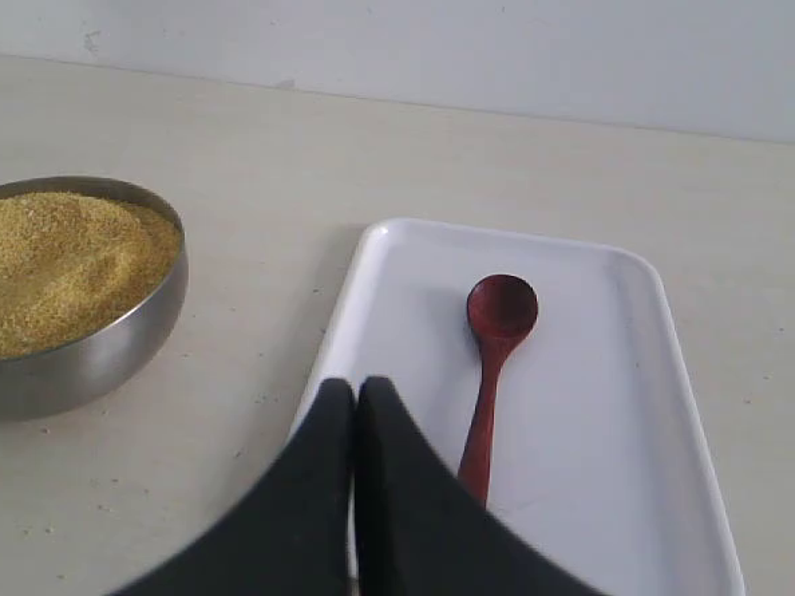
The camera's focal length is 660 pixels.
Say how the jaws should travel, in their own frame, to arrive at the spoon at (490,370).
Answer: Right: 2.8 in / down: 4.6 in / forward: 8.3 in
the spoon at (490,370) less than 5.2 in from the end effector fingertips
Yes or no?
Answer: No
